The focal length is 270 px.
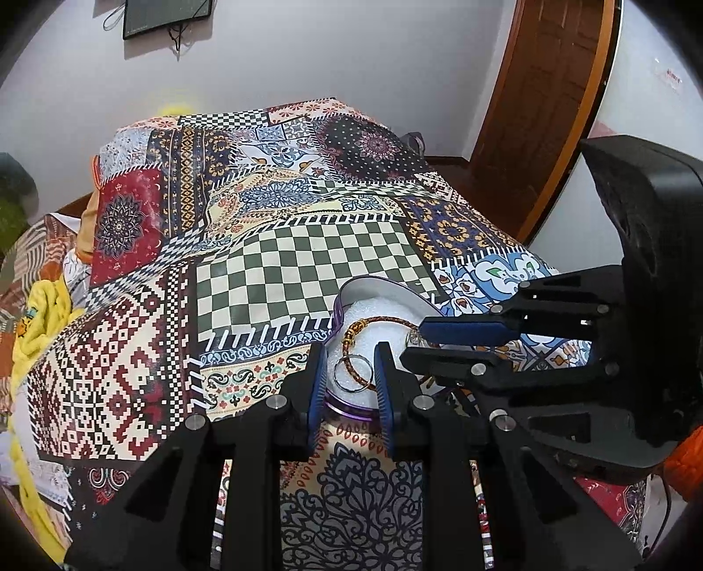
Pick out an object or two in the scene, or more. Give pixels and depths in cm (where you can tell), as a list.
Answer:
- bangle (382,322)
- dark screen (166,15)
- wooden door (541,102): 113.1 cm

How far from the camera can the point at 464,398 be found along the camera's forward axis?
163 mm

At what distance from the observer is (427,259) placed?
265 mm

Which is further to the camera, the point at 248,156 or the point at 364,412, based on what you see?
the point at 248,156

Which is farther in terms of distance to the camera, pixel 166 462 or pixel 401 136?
pixel 401 136

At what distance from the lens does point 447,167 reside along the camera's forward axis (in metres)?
1.941

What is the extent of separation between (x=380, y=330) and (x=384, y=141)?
57.8 centimetres

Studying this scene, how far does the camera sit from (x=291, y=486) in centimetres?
11.7

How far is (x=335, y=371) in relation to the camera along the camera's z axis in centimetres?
14.4

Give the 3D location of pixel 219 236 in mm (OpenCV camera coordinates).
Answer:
(-149, -52, 272)

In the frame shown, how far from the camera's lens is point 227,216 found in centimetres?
35.0

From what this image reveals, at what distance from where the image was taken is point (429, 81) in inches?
52.27

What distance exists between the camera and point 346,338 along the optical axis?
160 mm

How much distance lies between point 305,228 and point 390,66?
1.527 meters

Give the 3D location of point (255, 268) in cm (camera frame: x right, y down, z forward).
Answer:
(-7.7, -1.2, 20.3)

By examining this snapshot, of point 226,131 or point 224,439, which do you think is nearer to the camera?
point 224,439

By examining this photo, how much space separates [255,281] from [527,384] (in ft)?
0.614

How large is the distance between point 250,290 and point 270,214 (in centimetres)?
10.5
